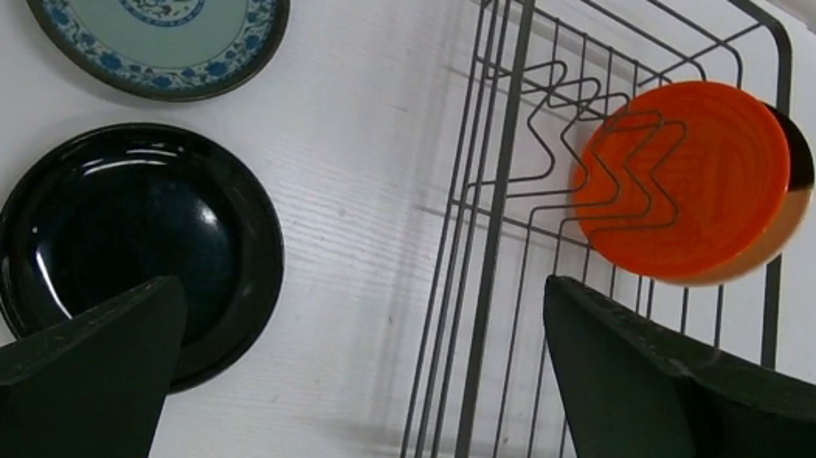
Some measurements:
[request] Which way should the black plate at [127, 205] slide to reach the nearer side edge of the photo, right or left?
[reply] left
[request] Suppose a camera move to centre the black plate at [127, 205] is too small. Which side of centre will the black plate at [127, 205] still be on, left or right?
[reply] left
